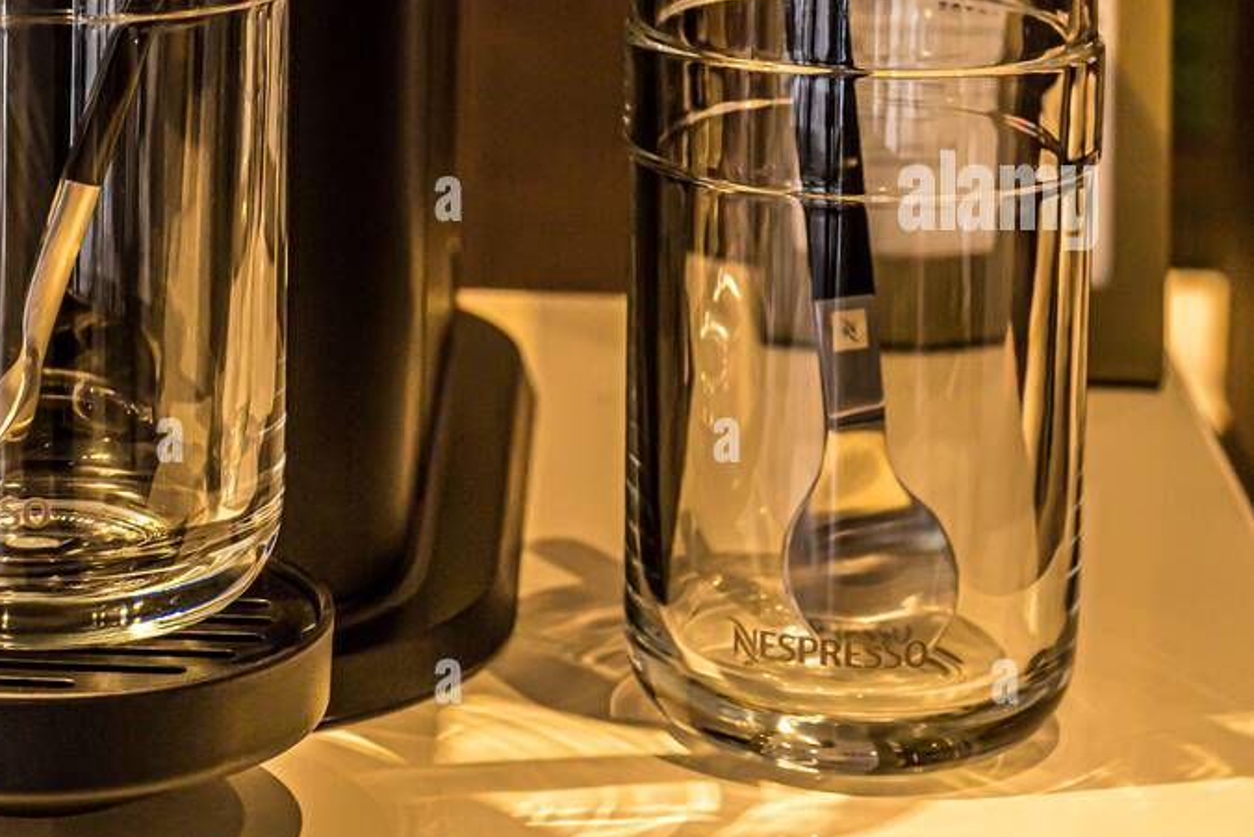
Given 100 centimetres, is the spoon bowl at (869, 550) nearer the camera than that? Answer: Yes.
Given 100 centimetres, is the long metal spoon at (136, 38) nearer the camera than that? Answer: Yes.
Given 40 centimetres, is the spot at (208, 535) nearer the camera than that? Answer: No.
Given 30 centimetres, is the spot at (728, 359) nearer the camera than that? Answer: No.
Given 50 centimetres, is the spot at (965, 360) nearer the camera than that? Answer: No.
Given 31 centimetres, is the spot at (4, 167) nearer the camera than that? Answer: No.
